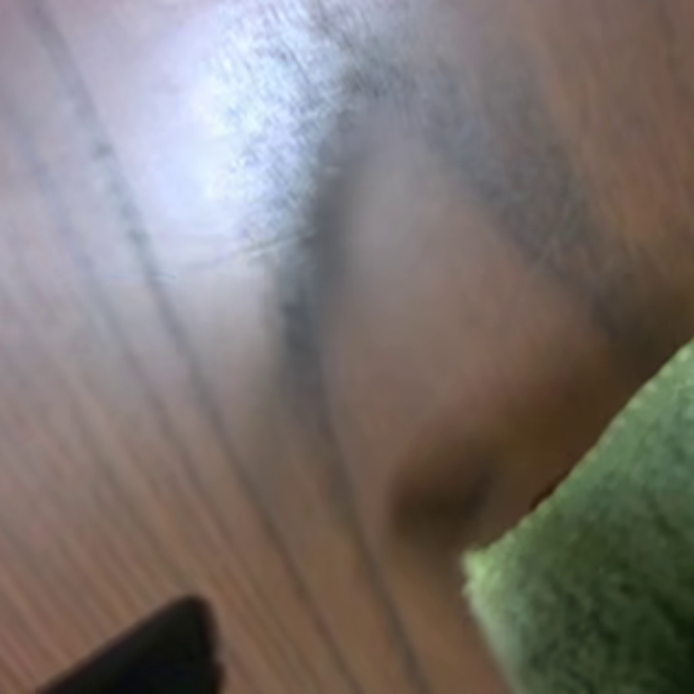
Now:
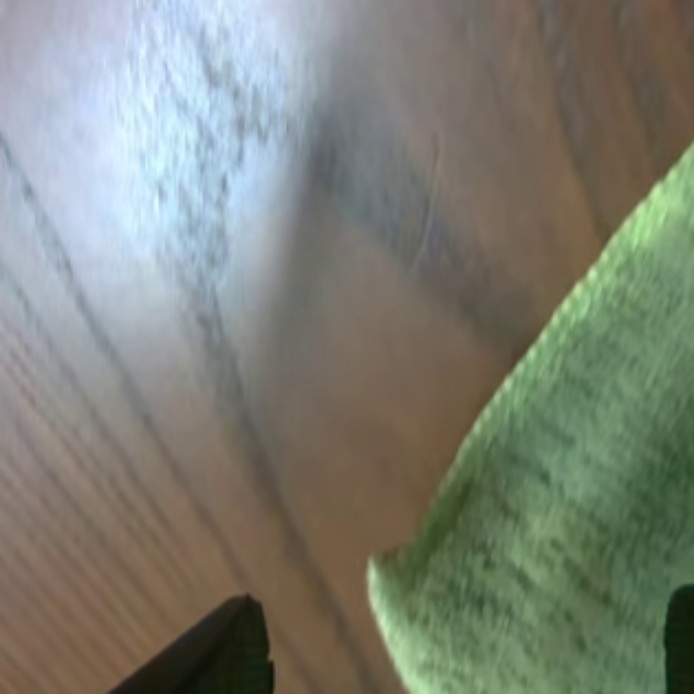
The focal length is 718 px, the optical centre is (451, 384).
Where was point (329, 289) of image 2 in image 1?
[437, 281]
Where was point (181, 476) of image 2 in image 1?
[247, 482]
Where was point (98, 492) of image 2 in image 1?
[154, 491]
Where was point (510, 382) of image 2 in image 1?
[645, 405]
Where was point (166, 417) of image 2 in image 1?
[235, 415]
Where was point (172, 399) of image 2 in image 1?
[244, 395]
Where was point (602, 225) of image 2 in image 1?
out of view
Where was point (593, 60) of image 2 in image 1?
out of view
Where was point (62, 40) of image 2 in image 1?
out of view
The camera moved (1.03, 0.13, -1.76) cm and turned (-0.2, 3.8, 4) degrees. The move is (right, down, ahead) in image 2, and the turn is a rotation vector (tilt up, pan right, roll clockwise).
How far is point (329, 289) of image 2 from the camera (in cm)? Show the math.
Same point in image 1: (437, 281)
Lens distortion: small
Corrected for the turn = (437, 281) rotated by (0.2, -3.8, -4) degrees = (382, 281)
Parallax in x = 382 − 329 = 53 px
Pixels from centre = 382 − 451 = -69 px
Depth = (focal length × move right − pixels from centre × move ahead) ÷ parallax = (718 × 1.03 − (-69) × (-1.76)) ÷ 53 = (739.54 − 121.44) ÷ 53 = 618.1 ÷ 53 = 11.7 cm
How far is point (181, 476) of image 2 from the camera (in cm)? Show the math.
Same point in image 1: (247, 482)
Lens distortion: small
Corrected for the turn = (247, 482) rotated by (0.2, -3.8, -4) degrees = (202, 497)
Parallax in x = 202 − 181 = 21 px
Pixels from centre = 202 − 451 = -249 px
Depth = (focal length × move right − pixels from centre × move ahead) ÷ parallax = (718 × 1.03 − (-249) × (-1.76)) ÷ 21 = (739.54 − 438.24) ÷ 21 = 301.3 ÷ 21 = 14.3 cm
